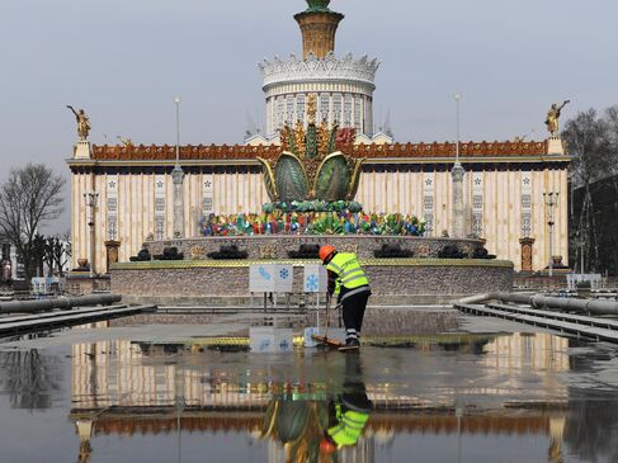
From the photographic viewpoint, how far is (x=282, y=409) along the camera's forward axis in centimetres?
1099

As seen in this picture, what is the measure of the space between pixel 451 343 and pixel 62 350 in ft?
23.9

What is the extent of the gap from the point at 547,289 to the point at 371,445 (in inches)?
2468

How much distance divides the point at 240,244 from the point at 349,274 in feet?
125

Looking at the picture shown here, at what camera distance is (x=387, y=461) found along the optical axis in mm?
8189

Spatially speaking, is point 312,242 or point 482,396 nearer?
point 482,396

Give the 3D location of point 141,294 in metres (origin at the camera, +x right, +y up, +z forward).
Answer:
(-8.40, -3.18, 54.44)

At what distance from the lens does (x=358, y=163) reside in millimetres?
66095

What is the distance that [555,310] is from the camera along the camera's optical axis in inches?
1362

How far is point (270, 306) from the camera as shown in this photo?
44614mm

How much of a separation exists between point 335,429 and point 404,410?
4.45 feet

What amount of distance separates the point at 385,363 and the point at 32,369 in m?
5.12

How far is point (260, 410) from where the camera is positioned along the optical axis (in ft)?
35.9

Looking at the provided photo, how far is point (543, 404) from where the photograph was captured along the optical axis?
1125cm

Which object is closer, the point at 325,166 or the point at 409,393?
the point at 409,393

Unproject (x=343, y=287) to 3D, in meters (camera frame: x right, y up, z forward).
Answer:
(0.58, -0.95, 18.46)

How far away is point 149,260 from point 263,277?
17.1m

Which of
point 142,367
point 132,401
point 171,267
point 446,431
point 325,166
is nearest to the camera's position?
point 446,431

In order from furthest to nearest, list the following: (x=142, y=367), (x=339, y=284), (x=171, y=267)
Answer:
(x=171, y=267) > (x=339, y=284) > (x=142, y=367)

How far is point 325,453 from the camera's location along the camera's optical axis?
8.52 meters

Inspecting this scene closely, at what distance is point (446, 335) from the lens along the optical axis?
23406 mm

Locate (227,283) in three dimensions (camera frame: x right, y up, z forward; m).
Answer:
(-3.91, -2.50, 52.17)

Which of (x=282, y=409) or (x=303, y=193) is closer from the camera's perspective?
(x=282, y=409)
